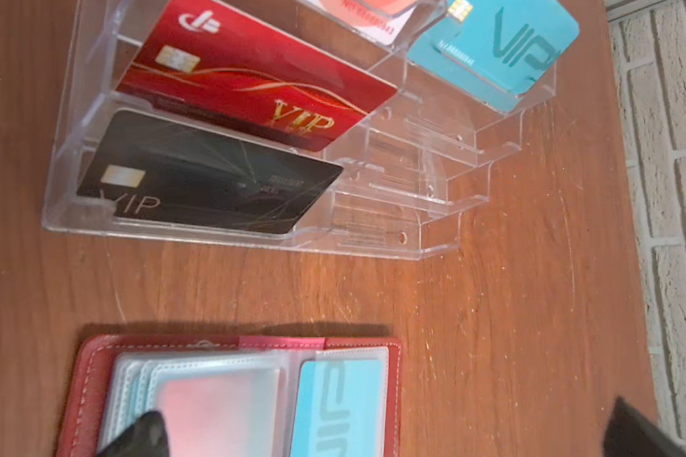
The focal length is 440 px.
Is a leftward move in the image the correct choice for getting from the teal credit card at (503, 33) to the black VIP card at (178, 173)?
Yes.
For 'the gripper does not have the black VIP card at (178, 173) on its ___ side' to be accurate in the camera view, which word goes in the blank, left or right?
Right.
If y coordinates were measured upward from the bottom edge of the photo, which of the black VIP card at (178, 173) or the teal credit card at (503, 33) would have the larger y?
The teal credit card.
